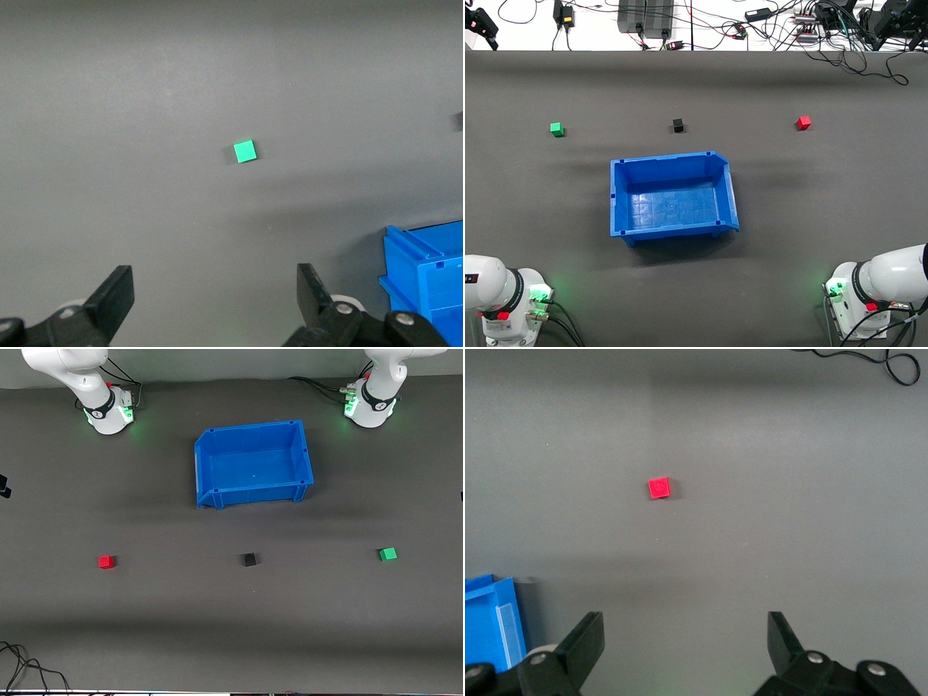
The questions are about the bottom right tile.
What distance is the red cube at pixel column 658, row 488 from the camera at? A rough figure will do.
0.57 m.
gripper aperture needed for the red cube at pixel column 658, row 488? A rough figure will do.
0.04 m.
